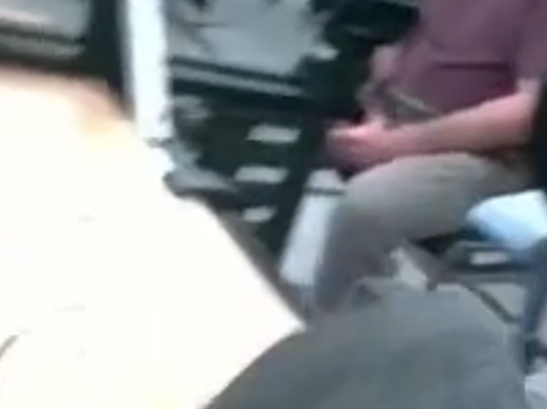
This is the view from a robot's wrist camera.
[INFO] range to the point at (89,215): 56.9 centimetres
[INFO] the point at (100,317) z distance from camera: 46.4 centimetres
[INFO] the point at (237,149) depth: 89.0 centimetres
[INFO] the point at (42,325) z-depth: 44.2 centimetres
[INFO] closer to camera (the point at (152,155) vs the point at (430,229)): The point at (152,155)
